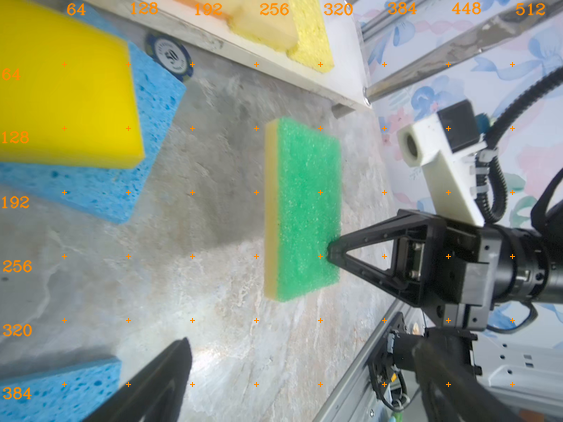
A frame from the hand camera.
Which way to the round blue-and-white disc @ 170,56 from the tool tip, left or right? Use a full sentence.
With the gripper as reference, the round blue-and-white disc @ 170,56 sits to the left.
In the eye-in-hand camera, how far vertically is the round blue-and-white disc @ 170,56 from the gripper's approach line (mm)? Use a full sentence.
Viewed through the wrist-mounted camera, the round blue-and-white disc @ 170,56 is displaced vertically from the gripper's boresight by 113 millimetres up.
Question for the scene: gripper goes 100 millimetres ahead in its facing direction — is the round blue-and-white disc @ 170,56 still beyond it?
yes
